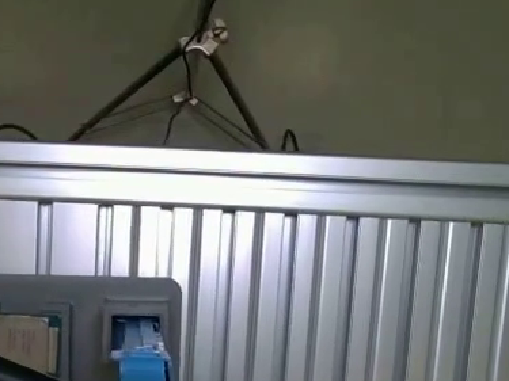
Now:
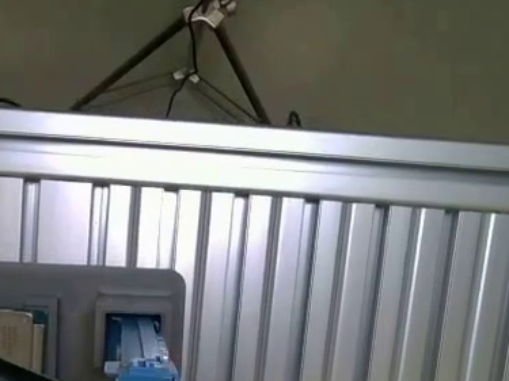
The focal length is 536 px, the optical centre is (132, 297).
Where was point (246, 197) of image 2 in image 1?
[233, 213]
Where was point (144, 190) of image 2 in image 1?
[143, 209]
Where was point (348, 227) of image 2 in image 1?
[323, 236]
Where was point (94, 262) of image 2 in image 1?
[100, 273]
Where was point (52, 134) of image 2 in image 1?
[61, 163]
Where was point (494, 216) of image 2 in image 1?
[453, 224]
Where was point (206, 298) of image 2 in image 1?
[200, 302]
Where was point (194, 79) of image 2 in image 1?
[193, 101]
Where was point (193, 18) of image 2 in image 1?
[188, 47]
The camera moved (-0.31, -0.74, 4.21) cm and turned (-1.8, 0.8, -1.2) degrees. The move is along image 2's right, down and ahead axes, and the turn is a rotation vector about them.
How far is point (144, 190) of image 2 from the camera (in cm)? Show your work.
In image 1: (143, 209)
Lens distortion: small
Corrected for the turn = (143, 209) rotated by (1.8, -0.8, 1.2) degrees = (138, 192)
Parallax in x = 138 - 144 = -6 px, too small to triangulate
Depth ≈ 30.4 cm
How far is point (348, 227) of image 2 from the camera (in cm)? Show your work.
In image 1: (323, 236)
Lens distortion: small
Corrected for the turn = (323, 236) rotated by (1.8, -0.8, 1.2) degrees = (317, 223)
Parallax in x = 317 - 348 = -31 px
Pixels from centre = 317 - 132 = 185 px
Depth = (focal length × move right - pixels from centre × move ahead) / parallax = (536 × (-0.31) - 185 × 4.21) / (-31) = (-166.16 - 778.85) / (-31) = -945.01 / (-31) = 30.5 cm
